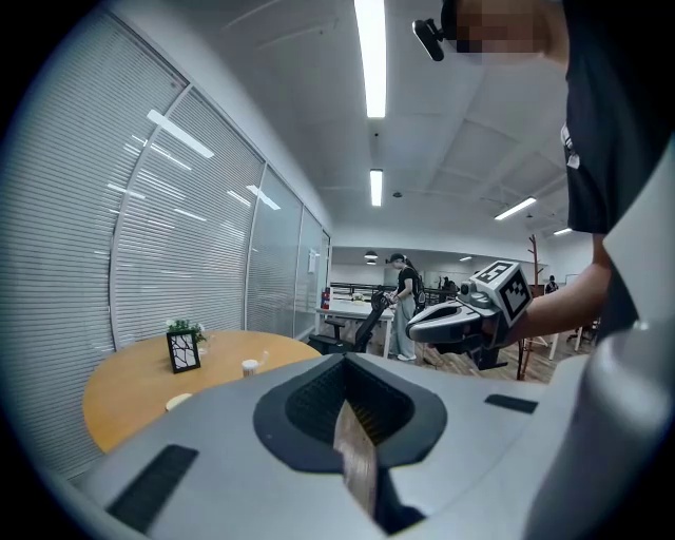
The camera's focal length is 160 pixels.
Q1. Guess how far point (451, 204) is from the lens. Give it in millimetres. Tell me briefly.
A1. From the lens, point (451, 204) is about 3768 millimetres away.

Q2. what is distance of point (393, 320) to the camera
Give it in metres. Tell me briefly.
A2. Relative to the camera, point (393, 320) sits at a depth of 2.050 metres.

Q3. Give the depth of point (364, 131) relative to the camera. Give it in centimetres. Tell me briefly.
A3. The range from the camera to point (364, 131) is 213.9 centimetres.

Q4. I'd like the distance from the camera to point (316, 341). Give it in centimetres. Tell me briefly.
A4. From the viewpoint of this photo, point (316, 341) is 128.4 centimetres away.

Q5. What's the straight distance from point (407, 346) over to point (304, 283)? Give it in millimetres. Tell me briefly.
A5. The estimated distance from point (304, 283) to point (407, 346) is 2016 millimetres.

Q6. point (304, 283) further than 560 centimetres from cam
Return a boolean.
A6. false

